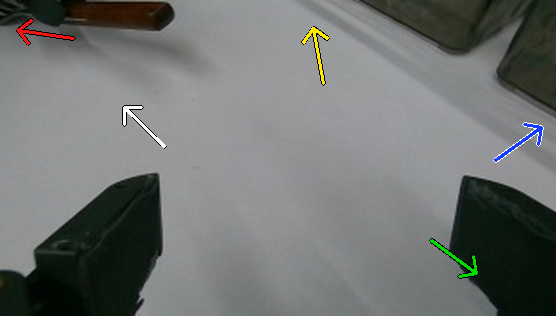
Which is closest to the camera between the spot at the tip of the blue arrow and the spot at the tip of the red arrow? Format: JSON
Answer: {"answer": "spot at the tip of the blue arrow"}
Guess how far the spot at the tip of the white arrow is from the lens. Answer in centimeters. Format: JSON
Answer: {"answer_cm": 20.0}
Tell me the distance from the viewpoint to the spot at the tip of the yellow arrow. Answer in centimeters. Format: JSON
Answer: {"answer_cm": 23.6}
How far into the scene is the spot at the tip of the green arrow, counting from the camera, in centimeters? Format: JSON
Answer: {"answer_cm": 8.9}
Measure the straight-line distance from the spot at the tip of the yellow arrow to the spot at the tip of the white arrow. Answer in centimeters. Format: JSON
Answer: {"answer_cm": 12.4}
